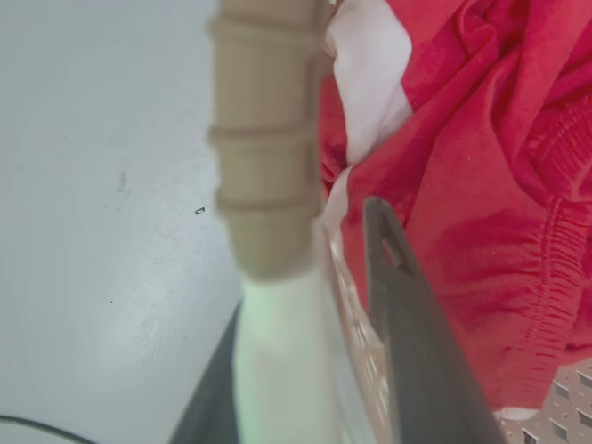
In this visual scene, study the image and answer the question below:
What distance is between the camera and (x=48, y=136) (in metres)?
0.46

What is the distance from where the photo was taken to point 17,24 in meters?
0.43

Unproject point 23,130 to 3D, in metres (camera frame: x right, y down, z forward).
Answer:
(-0.266, -0.091, 0.456)

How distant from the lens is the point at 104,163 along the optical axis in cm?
45.5

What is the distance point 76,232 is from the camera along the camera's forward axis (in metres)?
0.46

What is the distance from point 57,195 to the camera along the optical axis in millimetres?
464

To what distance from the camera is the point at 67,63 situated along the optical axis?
17.15 inches

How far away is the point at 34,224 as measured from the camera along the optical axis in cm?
47.3

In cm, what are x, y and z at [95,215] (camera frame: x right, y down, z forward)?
(-19.5, -0.7, 45.9)

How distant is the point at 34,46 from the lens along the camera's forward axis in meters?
0.43

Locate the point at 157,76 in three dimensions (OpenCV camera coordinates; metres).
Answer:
(-0.132, -0.141, 0.432)

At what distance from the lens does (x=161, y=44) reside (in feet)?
1.39
